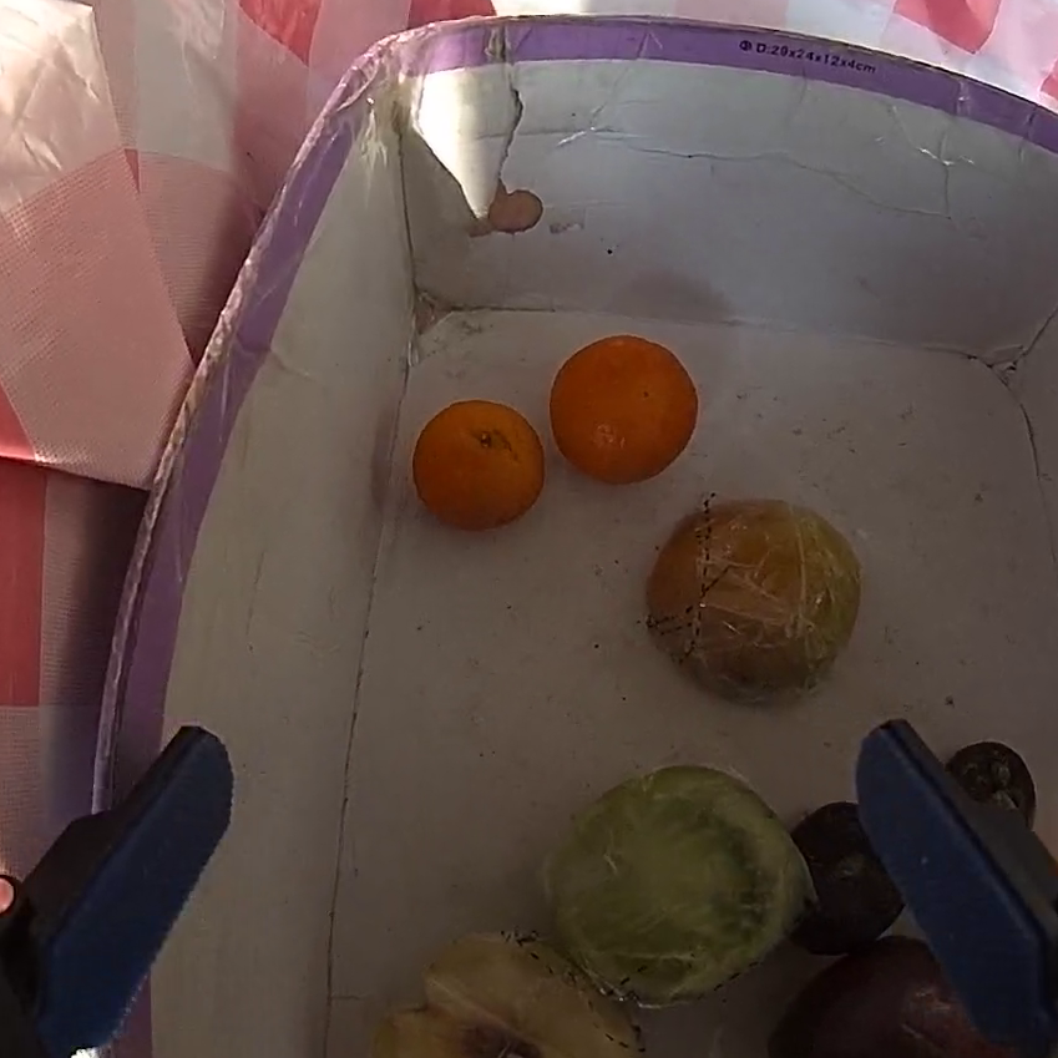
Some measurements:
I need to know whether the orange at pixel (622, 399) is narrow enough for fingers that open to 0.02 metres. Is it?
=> no
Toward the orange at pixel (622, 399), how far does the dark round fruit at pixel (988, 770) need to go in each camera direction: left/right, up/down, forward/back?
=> 0.109 metres left, then 0.109 metres up, then 0.029 metres forward
